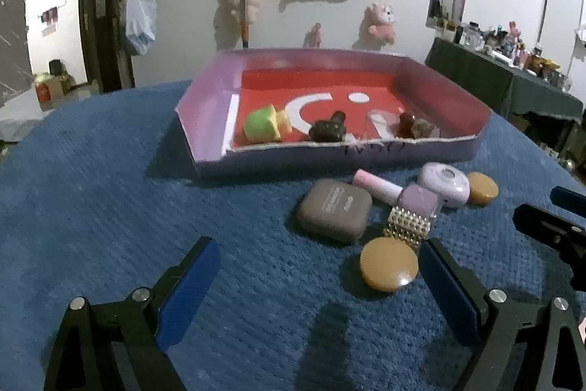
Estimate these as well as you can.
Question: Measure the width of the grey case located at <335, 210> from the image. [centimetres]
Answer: About 4.7cm.

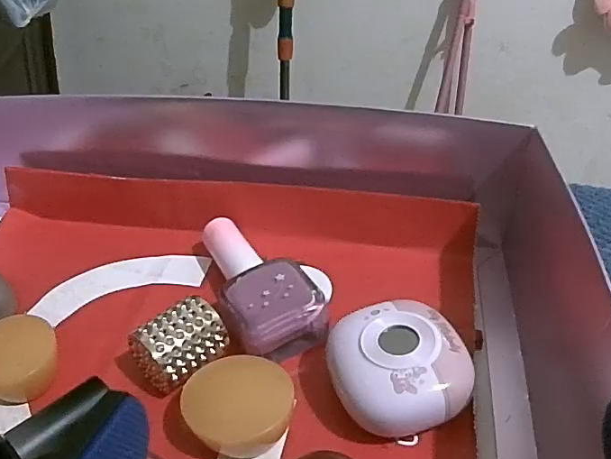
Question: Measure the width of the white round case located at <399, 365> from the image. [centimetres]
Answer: About 4.5cm.

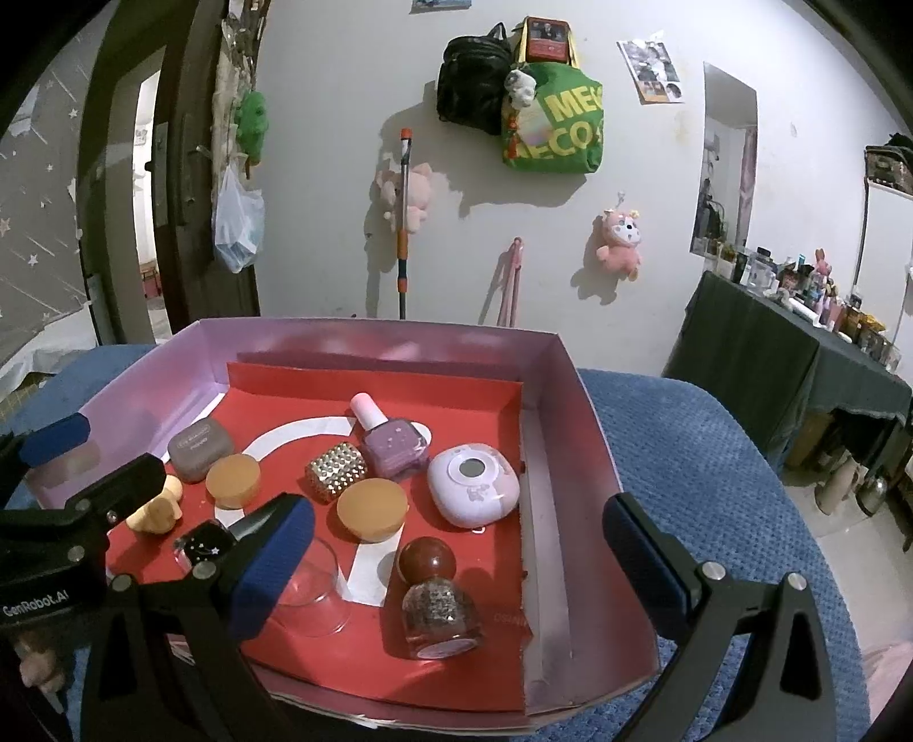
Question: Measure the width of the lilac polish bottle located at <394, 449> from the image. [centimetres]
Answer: About 3.3cm.

